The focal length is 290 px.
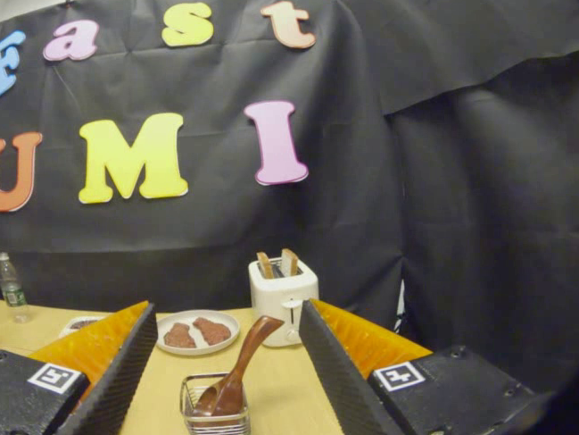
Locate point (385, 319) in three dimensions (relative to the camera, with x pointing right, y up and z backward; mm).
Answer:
(409, -465, -1056)

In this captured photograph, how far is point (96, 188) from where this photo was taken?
0.75m

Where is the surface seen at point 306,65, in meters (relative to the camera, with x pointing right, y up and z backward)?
(0.092, 0.626, -0.925)

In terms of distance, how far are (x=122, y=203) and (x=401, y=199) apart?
97.5 centimetres

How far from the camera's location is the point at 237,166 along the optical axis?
87.6cm

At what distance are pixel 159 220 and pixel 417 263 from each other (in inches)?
35.38

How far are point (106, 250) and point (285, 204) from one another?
1.956 feet

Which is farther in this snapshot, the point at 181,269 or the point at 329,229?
the point at 329,229

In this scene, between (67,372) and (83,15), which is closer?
(67,372)

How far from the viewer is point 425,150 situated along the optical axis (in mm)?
875

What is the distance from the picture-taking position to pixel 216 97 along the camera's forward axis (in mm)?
865

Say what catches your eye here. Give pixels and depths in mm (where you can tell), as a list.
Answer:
- chopstick holder [214,414]
- small dish [78,324]
- wooden spoon [236,372]: 305 mm

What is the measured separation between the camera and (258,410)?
34.1cm

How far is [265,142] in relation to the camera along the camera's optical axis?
895 mm

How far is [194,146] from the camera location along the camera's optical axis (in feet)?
2.77

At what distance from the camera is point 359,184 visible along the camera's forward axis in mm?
984

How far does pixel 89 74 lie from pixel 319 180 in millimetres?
933
